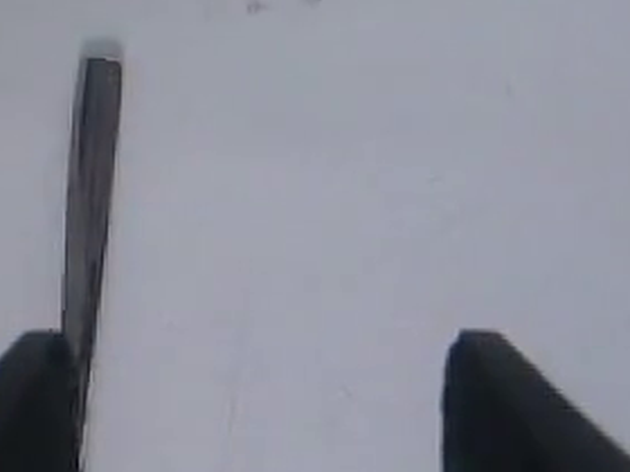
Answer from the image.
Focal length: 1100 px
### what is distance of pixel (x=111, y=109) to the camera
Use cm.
24.1 cm

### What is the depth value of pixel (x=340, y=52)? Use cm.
24.7 cm

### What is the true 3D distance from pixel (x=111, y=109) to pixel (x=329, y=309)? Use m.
0.065 m

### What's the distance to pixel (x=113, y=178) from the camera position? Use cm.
24.5 cm

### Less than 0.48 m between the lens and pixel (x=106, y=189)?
Yes

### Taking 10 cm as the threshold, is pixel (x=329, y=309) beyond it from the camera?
Yes

